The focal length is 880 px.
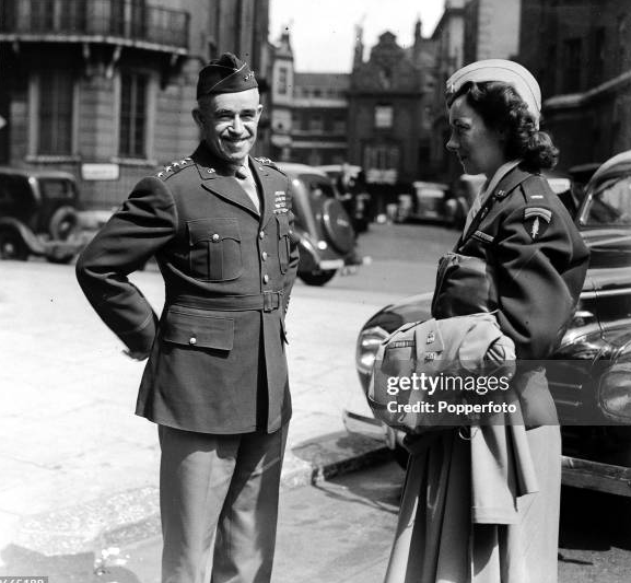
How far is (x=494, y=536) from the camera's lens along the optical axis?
203 cm

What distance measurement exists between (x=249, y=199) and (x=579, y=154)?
4.82 metres

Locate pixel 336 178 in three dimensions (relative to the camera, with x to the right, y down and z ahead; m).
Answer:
(0.26, -1.41, 10.95)

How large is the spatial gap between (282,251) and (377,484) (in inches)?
92.3

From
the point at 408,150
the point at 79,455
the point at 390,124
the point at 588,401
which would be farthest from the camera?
the point at 408,150

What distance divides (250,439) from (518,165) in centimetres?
110

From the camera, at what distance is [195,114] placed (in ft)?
8.28

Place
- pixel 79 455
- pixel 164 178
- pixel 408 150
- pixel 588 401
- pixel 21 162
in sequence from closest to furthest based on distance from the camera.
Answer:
pixel 164 178, pixel 588 401, pixel 79 455, pixel 408 150, pixel 21 162

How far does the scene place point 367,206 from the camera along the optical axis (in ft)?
50.3

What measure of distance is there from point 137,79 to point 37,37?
188cm

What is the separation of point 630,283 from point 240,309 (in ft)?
6.60

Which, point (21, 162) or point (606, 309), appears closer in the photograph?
point (606, 309)

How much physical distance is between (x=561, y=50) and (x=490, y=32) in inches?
20.9

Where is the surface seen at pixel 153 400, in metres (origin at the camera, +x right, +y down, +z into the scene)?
(-0.46, 0.31, 2.47)

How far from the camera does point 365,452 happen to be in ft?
15.9

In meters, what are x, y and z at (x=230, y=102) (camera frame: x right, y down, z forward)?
(-0.23, -0.52, 2.41)

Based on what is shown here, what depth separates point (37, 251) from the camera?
14.9 m

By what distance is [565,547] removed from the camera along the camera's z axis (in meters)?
3.65

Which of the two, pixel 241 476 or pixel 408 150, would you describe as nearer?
pixel 241 476

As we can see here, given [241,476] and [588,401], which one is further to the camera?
[588,401]

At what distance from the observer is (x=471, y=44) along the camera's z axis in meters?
6.47

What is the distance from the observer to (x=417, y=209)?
1425 centimetres

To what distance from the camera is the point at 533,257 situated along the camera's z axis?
1871 mm
